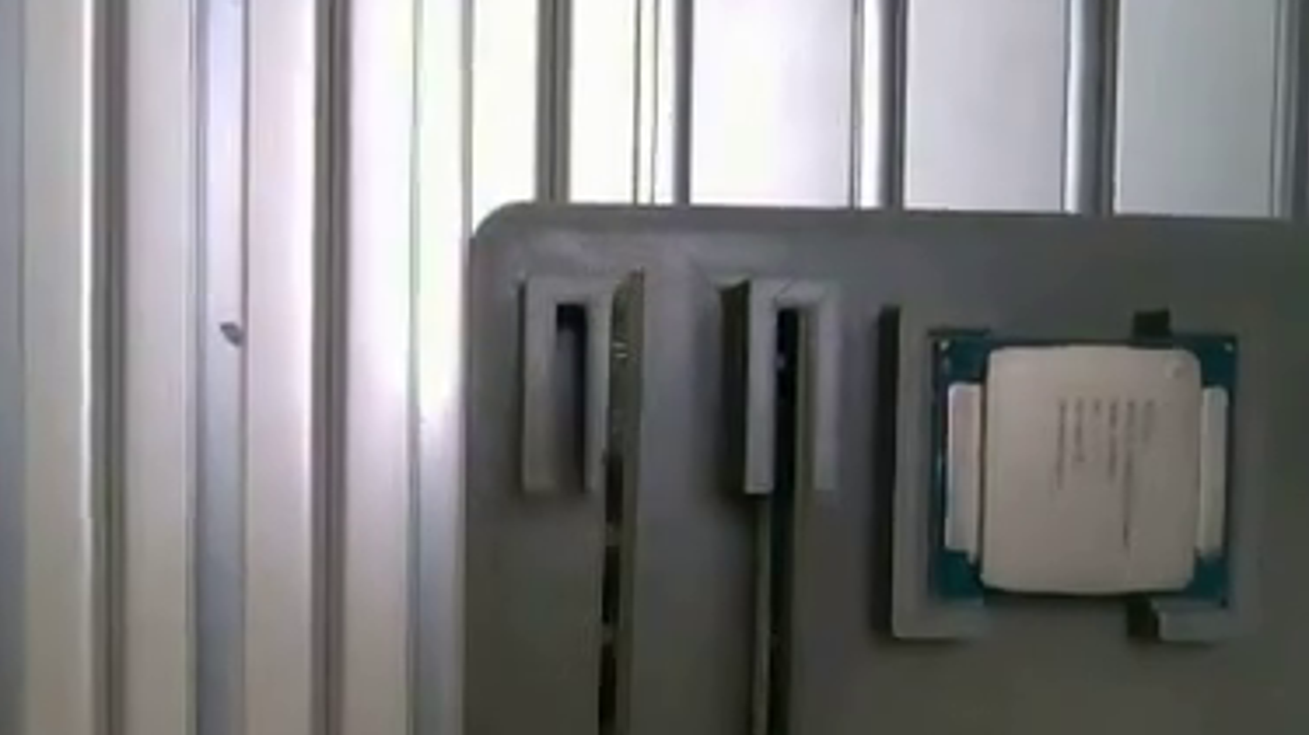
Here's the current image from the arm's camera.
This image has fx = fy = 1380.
Question: Because of the square silver processor, which side of the frame is the safe lane, right or left?
Answer: left

Question: To move the square silver processor farther from the frame's centre, would a left or right pan of the camera help?
Answer: left

